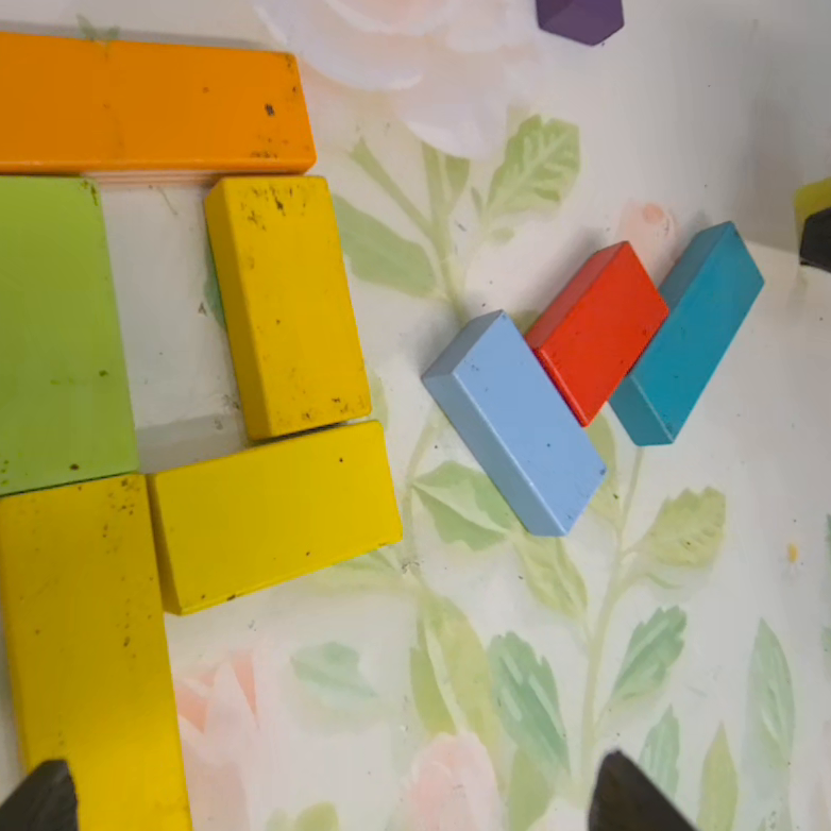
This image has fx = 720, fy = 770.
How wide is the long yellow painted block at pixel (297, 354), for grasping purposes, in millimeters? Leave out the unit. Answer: 32
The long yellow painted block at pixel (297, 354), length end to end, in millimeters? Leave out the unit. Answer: 58
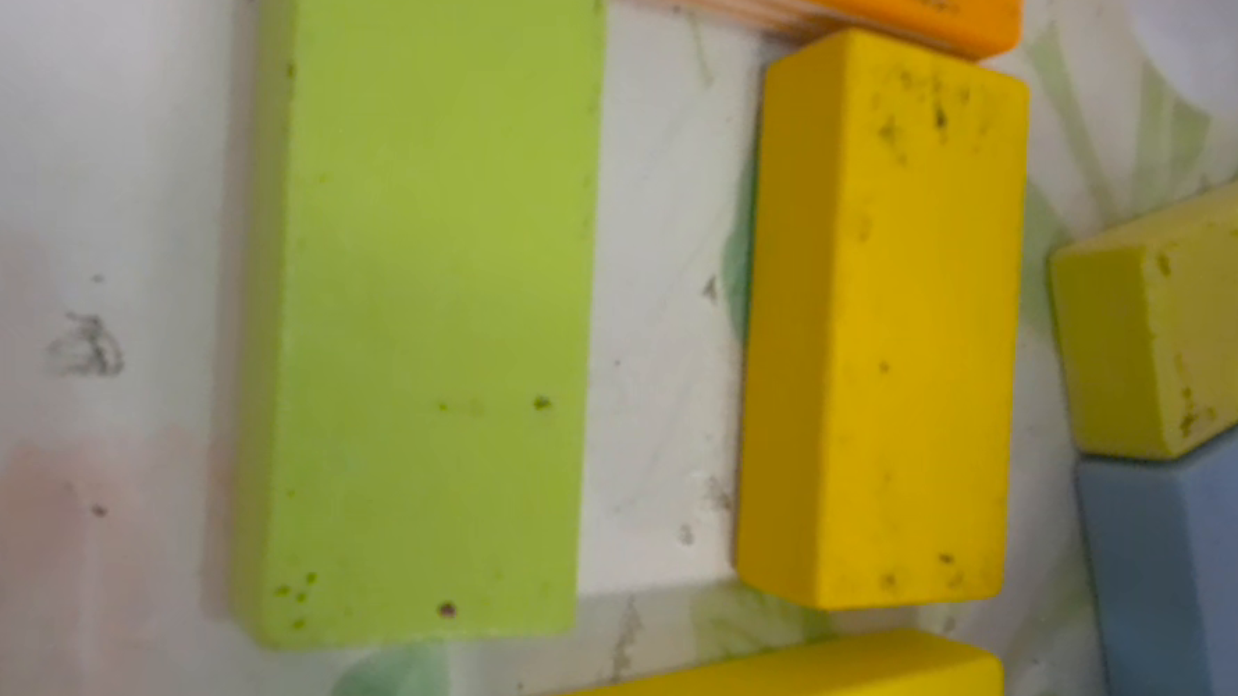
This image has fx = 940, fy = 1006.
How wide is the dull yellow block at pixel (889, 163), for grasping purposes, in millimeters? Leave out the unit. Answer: 32
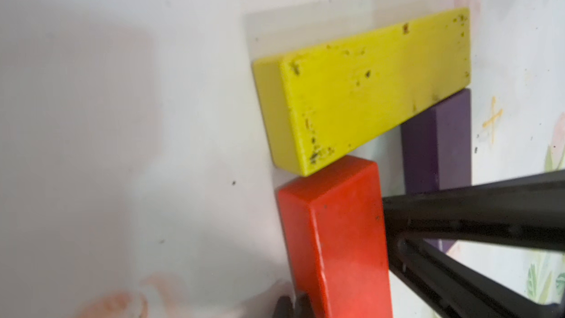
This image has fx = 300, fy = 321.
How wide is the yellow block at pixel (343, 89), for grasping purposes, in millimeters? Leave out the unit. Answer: 27
